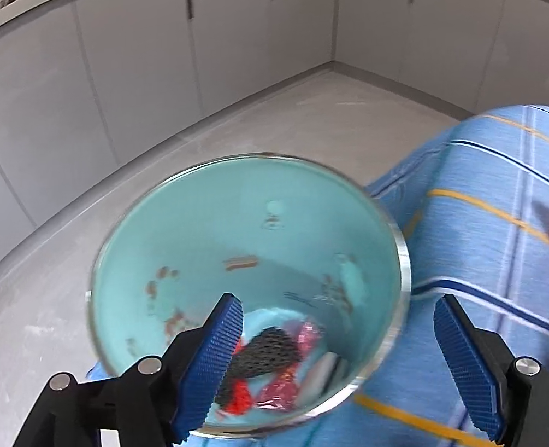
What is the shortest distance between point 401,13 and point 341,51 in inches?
17.00

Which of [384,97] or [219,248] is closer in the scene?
[219,248]

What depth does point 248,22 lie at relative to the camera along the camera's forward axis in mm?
1175

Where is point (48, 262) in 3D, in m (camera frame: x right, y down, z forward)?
(-0.799, 0.136, 0.979)

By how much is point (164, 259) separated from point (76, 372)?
72.4 centimetres

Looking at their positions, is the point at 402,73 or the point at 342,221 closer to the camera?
the point at 342,221

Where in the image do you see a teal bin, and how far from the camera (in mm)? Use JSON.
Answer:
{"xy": [228, 227], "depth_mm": 333}

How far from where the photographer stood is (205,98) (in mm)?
1265

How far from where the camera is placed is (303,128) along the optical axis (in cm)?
138.6

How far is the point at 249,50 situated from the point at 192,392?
1410 mm

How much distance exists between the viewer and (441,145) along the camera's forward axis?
11.26 inches

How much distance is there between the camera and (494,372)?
6.3 centimetres

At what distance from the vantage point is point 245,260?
0.37m

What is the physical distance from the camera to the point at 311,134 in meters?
1.35

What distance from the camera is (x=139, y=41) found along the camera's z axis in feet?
3.01

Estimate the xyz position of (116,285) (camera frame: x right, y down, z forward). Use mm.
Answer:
(-122, 47, 235)

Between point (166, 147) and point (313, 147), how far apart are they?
1.927 feet

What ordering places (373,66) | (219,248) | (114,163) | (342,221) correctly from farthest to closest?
(373,66) → (114,163) → (219,248) → (342,221)

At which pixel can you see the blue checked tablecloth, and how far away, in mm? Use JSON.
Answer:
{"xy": [446, 402], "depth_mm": 136}
